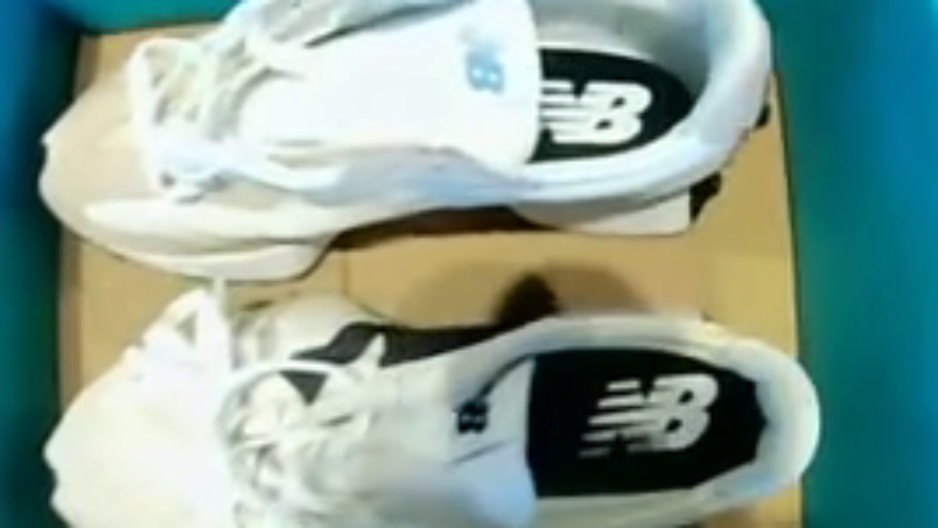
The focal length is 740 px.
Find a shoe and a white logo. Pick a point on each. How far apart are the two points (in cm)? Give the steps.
Shoe: pixel (575, 99), depth ≈ 28.5 cm
White logo: pixel (659, 414), depth ≈ 28.1 cm
Offset across the image ≈ 12.9 cm
Depth offset = 28.5 − 28.1 = 0.4 cm
Straight-line distance = √(offset across the image² + depth offset²) = √(12.9² + 0.4²) = 12.9 cm
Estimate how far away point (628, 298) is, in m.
0.327
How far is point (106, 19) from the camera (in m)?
0.297
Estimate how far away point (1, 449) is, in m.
0.247
